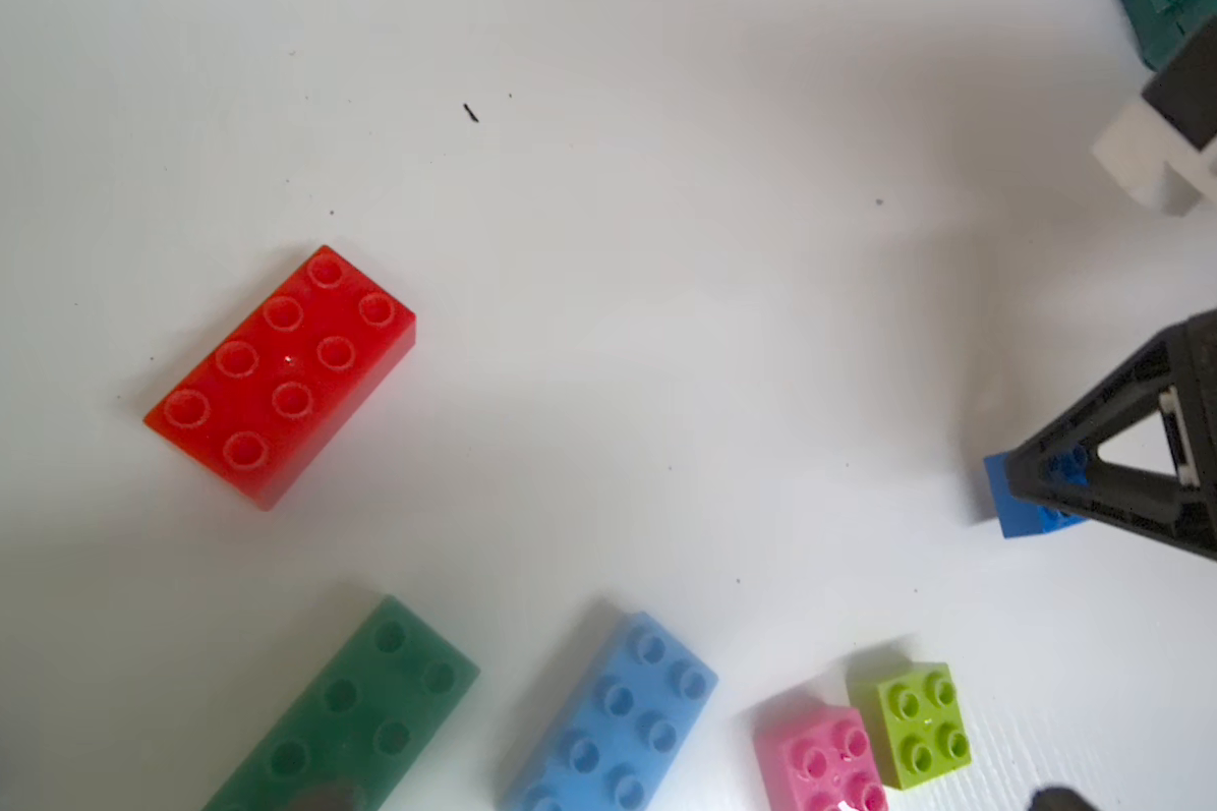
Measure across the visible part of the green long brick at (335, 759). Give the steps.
True size ≈ 3.1 cm
Endpoints: (283, 714), (385, 801)
Size in pixels = √((385 - 283)² + (801 - 714)²) = 134 px
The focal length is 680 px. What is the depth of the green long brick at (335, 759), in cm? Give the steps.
Depth = focal length × true size / size in pixels = 680 × 3.1 / 134 = 15.7 cm
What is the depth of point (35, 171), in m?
0.187
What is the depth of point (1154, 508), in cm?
20.5
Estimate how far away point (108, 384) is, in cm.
18.1
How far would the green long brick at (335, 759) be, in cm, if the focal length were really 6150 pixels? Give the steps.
Depth = focal length × true size / size in pixels = 6150 × 3.1 / 134 = 142.3 cm
